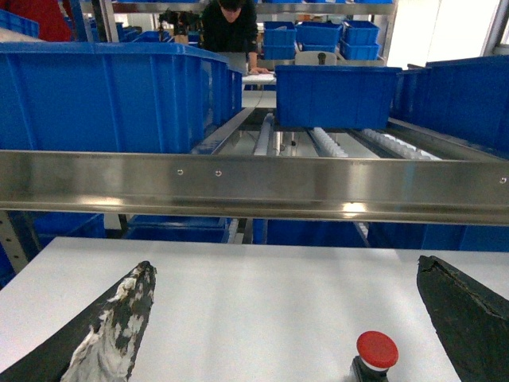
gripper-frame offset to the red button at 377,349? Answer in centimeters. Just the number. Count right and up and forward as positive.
10.0, -20.9, 11.4
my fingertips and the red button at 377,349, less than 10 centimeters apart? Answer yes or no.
no
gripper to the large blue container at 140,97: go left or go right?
left
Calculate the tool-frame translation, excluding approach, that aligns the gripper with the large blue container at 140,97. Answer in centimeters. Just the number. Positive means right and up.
-17.7, -3.5
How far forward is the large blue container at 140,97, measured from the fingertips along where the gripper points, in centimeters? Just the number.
37.9
